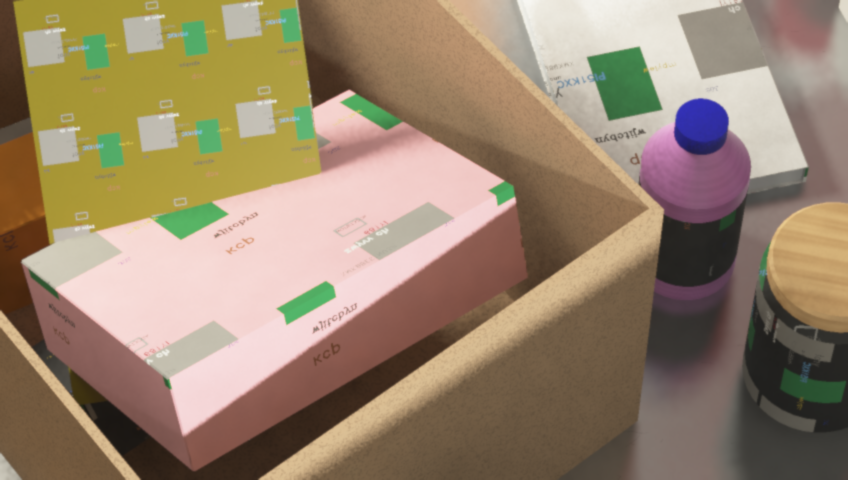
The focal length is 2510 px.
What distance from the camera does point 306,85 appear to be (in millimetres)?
1352

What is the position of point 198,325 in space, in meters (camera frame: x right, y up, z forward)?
(-0.113, -0.043, 1.258)

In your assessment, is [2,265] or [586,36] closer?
[2,265]

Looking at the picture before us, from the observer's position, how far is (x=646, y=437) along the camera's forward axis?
144.6 centimetres

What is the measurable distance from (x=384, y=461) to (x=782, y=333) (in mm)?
253

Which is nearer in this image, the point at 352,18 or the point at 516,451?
the point at 516,451

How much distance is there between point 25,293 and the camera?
1.485 metres

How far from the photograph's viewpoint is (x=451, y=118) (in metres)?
1.417

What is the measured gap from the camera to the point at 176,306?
1.275 m

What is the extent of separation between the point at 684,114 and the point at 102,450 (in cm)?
39.9

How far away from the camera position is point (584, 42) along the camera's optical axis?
1.582m

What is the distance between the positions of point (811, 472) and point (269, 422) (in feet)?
1.117

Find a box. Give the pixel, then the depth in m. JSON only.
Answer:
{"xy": [279, 283], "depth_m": 1.277}

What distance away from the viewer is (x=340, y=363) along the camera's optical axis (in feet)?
4.238

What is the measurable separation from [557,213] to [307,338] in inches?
6.93

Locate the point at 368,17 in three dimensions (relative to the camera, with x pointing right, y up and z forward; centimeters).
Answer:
(-3.2, 12.7, 143.6)

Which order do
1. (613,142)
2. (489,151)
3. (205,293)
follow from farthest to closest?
(613,142), (489,151), (205,293)

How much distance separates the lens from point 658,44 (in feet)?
5.186
